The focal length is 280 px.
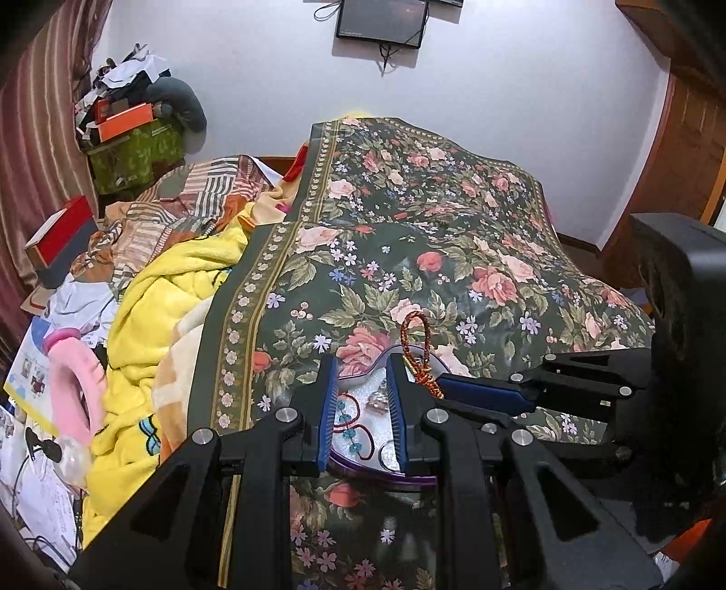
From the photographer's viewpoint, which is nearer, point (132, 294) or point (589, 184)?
point (132, 294)

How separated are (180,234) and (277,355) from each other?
0.539 m

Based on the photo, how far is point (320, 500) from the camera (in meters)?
0.144

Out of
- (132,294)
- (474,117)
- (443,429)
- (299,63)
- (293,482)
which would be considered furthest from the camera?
(474,117)

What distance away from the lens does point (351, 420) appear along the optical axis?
159 millimetres

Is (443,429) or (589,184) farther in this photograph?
(589,184)

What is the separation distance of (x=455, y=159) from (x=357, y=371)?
2.323 feet

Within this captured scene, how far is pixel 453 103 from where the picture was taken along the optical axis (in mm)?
1175

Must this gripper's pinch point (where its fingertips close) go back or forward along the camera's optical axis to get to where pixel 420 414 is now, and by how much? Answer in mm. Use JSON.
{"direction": "back", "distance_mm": 50}

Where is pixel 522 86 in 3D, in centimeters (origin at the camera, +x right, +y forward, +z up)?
(88.0, 103.6, 113.8)

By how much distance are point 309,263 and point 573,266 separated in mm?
685

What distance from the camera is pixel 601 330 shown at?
0.896ft

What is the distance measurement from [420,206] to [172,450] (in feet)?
1.817

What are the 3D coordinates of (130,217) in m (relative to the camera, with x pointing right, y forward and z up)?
(-0.637, 0.541, 0.204)

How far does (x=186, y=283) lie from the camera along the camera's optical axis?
1.001ft

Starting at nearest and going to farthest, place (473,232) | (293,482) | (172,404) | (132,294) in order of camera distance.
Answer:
(293,482) < (172,404) < (132,294) < (473,232)

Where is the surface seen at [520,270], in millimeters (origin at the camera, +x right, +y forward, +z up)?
(202, 321, 28)

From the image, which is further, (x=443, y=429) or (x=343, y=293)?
(x=343, y=293)

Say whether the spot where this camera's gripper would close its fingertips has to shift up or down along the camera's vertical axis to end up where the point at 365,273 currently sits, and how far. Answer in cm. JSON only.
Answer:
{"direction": "up", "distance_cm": 5.4}

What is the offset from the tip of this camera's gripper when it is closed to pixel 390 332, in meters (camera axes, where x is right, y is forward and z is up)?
(0.023, 0.105, 0.000)

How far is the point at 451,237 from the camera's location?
13.45 inches

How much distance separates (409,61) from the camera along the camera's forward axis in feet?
3.330

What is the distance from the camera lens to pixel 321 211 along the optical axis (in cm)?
47.0

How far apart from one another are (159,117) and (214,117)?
34.5cm

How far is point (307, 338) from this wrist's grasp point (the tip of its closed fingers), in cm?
9.7

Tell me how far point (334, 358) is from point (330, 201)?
0.416 metres

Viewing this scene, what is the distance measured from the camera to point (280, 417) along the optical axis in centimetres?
7.6
